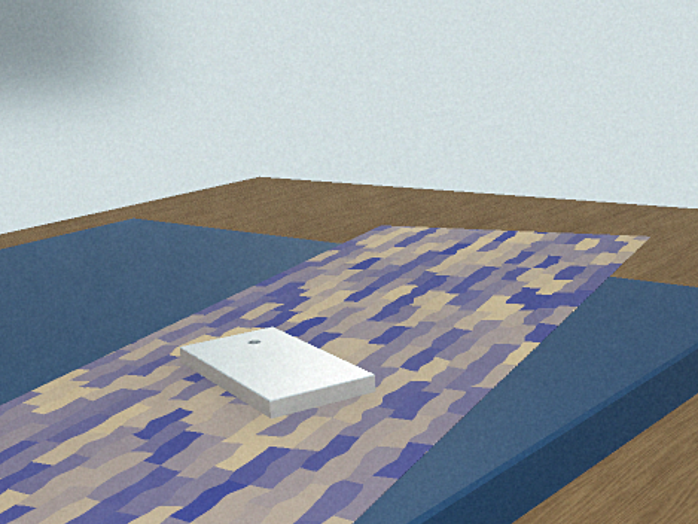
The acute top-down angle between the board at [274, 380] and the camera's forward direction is 31 deg.
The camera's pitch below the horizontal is 13 deg.
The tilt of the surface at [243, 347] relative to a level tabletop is 1 deg.
